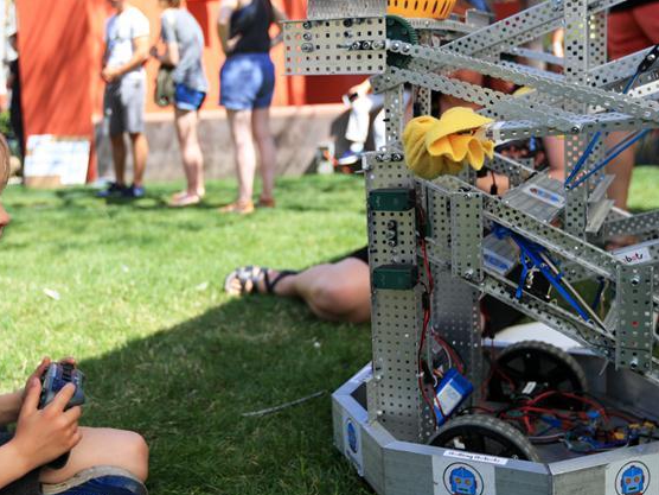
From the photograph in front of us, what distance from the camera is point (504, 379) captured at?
8.91 feet

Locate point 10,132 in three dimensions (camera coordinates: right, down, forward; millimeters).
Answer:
(-6892, -2483, 17715)

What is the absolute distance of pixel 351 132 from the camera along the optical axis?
10856mm

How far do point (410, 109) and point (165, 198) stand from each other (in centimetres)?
592

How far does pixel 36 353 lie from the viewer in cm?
334

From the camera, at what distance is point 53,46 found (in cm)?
1111

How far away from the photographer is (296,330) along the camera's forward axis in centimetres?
362

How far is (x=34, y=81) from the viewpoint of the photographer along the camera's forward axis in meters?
11.3

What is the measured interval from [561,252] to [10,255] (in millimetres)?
4453

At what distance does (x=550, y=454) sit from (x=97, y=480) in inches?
47.1

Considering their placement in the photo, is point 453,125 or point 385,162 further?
point 385,162

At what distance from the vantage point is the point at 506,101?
1984mm

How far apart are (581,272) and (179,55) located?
20.9ft

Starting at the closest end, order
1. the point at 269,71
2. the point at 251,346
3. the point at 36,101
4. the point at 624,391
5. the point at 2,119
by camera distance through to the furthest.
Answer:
the point at 624,391
the point at 251,346
the point at 269,71
the point at 36,101
the point at 2,119

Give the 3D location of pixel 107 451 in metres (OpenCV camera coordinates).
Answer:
(-0.57, 0.52, 2.14)

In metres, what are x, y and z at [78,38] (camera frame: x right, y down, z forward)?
(-3.33, -2.77, 10.94)

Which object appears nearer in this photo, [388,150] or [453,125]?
[453,125]

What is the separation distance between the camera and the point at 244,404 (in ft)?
9.20

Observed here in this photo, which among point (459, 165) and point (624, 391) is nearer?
point (459, 165)

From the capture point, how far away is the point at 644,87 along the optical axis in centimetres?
237

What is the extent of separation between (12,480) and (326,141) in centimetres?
1011

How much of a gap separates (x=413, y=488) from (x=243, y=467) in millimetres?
539

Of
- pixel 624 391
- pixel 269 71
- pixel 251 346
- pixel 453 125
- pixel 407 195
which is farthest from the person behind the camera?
pixel 269 71
